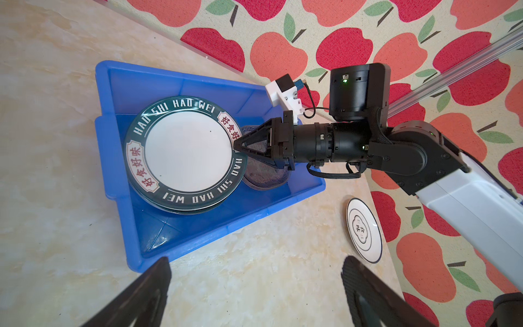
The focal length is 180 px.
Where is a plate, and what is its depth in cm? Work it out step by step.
Pixel: (184, 165)
Edge pixels: (171, 97), (197, 212)
Apparent size = sqrt((197 - 171)**2 + (212 - 97)**2) = 118 px
Real size ~ 17.8 cm
Distance from the camera = focal length * real size / apparent size = 180 * 17.8 / 118 = 27.2 cm
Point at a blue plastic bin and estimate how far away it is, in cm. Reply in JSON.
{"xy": [160, 233], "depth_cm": 27.6}
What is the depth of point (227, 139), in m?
0.333
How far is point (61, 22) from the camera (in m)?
0.310
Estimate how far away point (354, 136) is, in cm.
24.9
